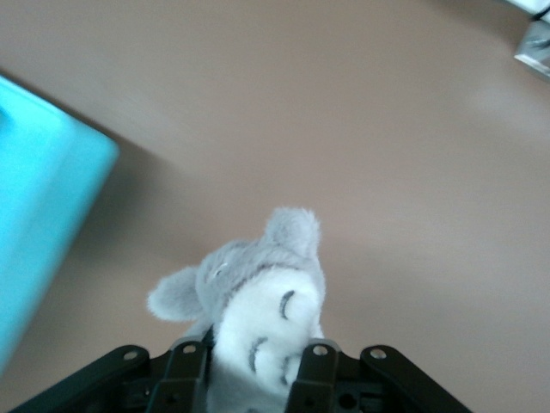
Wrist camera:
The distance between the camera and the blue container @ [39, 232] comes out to 34.1 centimetres.
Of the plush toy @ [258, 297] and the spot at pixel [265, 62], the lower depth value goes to the plush toy @ [258, 297].
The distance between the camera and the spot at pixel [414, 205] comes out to 35.5 centimetres.
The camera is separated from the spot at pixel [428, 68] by 34.7 centimetres.
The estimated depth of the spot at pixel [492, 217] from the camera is 35.9 centimetres.
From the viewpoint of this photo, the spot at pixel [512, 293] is 36.4 centimetres away.
